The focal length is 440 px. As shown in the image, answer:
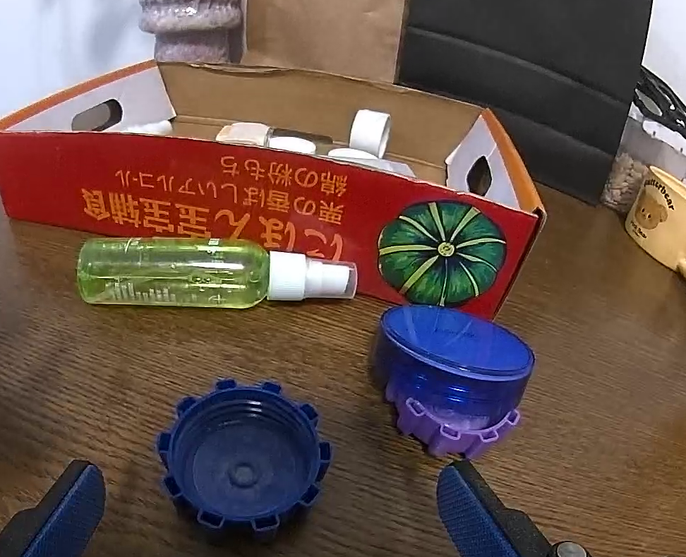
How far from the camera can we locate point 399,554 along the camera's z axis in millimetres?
120

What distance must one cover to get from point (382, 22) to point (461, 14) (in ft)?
0.32

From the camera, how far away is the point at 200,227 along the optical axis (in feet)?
0.71

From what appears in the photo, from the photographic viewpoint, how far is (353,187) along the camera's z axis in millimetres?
186

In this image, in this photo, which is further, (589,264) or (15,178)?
(589,264)

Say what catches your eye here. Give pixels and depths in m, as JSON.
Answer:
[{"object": "green spray bottle", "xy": [201, 272], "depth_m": 0.180}, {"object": "red cardboard box", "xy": [222, 200], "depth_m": 0.203}, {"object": "blue jar", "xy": [453, 359], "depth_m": 0.148}, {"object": "dark blue ridged cap", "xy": [245, 462], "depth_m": 0.133}]

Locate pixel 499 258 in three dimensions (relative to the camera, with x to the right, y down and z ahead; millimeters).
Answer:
(72, -11, 192)

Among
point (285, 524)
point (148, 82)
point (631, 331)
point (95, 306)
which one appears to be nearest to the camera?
point (285, 524)

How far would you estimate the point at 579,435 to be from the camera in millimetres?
173

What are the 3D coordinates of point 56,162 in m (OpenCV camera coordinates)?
(-0.159, -0.073, 0.203)

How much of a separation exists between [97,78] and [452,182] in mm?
308

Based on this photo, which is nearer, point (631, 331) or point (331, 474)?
point (331, 474)

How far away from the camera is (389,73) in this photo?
0.47 m

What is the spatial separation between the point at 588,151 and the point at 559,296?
0.25m

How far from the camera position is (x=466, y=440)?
5.62 inches

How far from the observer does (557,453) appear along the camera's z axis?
0.16m

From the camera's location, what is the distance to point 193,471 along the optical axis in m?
0.12

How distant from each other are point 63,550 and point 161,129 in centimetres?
35.0
